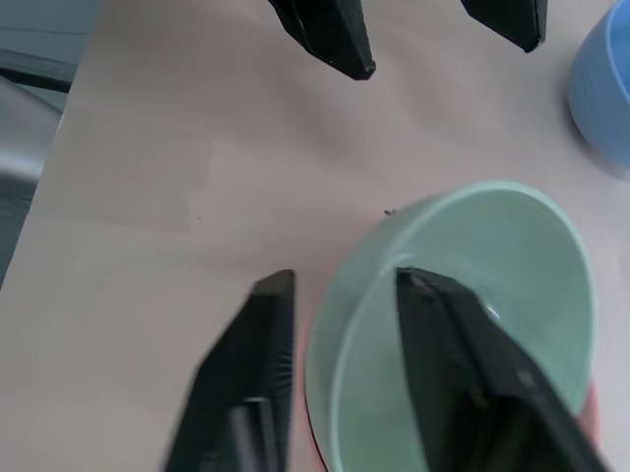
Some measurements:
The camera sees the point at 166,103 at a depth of 7.5 inches.
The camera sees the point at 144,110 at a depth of 7.3 inches.
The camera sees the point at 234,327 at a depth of 2.8 inches.
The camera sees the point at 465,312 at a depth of 2.8 inches.
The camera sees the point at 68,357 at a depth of 6.1 inches.
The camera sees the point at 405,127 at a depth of 8.8 inches.
